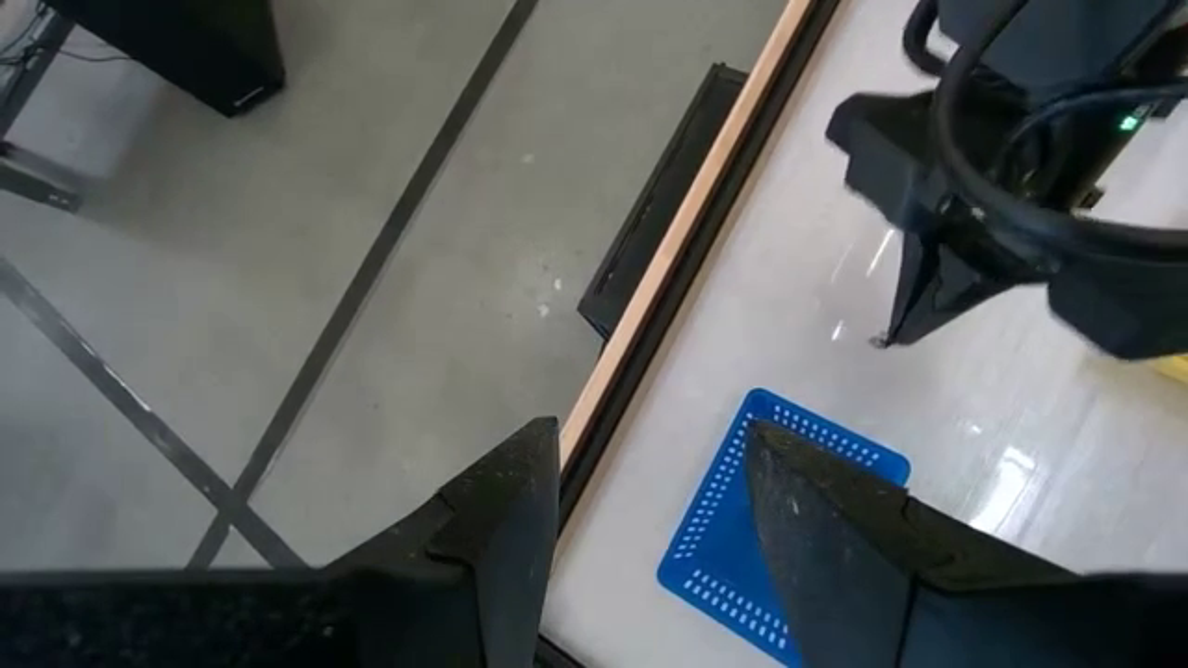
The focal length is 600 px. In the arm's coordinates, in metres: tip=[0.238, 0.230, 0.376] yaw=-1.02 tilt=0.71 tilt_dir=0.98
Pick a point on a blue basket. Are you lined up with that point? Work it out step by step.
Blue basket: at (711, 572)
Spot straight below the gripper: (788, 499)
Gap right in the picture: about -0.059 m
Gap up in the picture: about -0.052 m
Picture right, in the arm's axes = (cos(yaw), sin(yaw)) = (cos(-1.02), sin(-1.02)) = (0.523, -0.852)
Picture up, in the arm's axes = (-sin(yaw), cos(yaw)) = (0.852, 0.523)
Move = gap right * picture right + gap up * picture up = -0.059 * (0.523, -0.852) + (-0.052) * (0.852, 0.523) = (-0.075, 0.023) m
Goal = tip + move = (0.238, 0.230) + (-0.075, 0.023) = (0.163, 0.253) m
Distance to move = sqrt((-0.075)^2 + 0.023^2) = 0.078 m
Lined up (within 0.02 m)? 0.078 >= 0.02, so no
